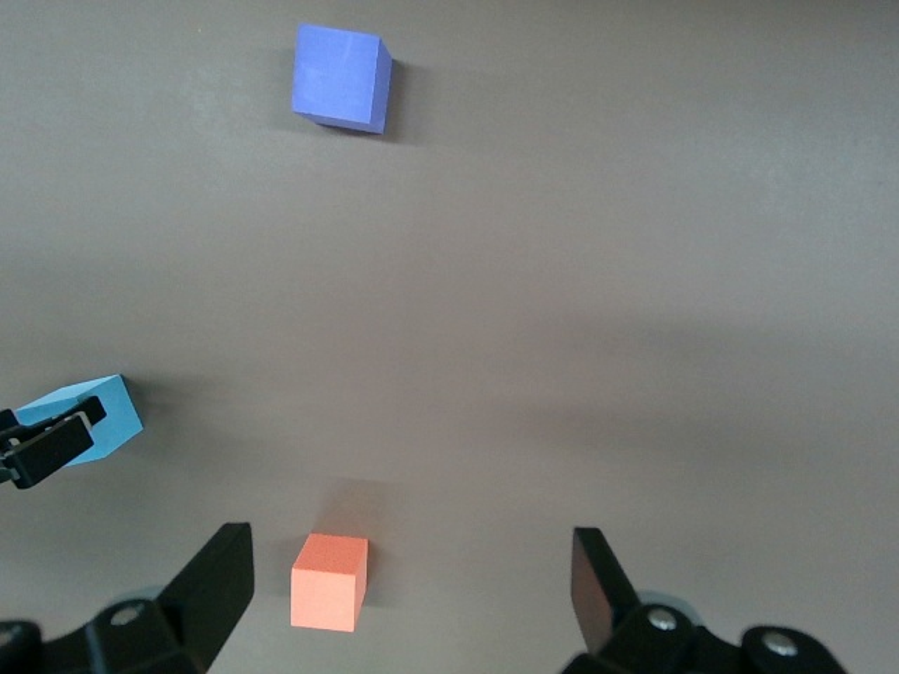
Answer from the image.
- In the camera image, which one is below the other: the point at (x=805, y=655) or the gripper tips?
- The point at (x=805, y=655).
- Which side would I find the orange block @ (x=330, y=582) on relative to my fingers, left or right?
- Left.
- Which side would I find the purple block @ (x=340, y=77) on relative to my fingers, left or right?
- Left.
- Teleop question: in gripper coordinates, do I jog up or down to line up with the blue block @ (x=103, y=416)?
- Down.
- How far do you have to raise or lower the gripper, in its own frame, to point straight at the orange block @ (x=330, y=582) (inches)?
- 8.0 inches down.
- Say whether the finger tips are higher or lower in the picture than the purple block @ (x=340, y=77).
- Lower.
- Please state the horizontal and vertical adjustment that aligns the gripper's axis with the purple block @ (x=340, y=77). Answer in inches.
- 2.6 inches left, 8.6 inches up.
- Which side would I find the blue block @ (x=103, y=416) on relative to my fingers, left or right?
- Left.
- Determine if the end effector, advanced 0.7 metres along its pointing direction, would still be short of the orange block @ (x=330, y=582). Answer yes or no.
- No.
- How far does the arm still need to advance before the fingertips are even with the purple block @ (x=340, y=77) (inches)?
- About 9.8 inches.
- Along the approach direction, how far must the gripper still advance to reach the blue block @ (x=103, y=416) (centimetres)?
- About 30.0 centimetres.
